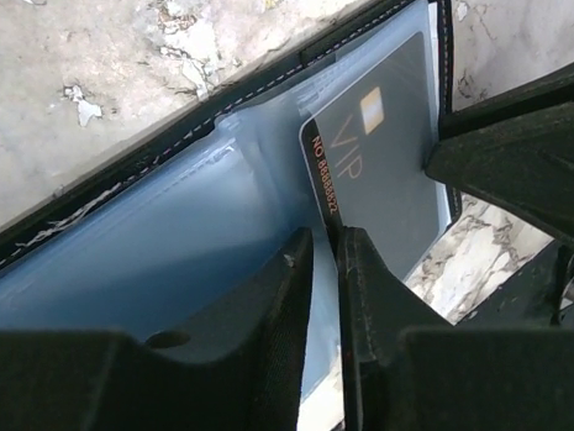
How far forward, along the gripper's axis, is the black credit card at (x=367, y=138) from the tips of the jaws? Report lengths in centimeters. 2.1 cm forward.
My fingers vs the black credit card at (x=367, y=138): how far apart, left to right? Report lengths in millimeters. Estimate: 12 mm right.
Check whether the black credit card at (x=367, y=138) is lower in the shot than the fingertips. No.
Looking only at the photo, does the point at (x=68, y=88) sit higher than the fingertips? Yes.
